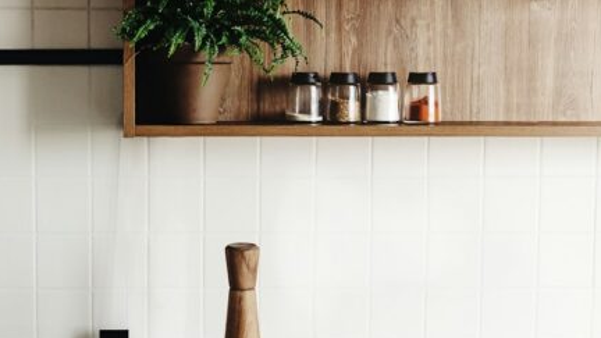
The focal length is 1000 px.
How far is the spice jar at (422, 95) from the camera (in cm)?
191.9
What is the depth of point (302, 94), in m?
1.902
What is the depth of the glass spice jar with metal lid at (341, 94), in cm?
190.1
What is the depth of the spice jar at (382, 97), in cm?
187.2
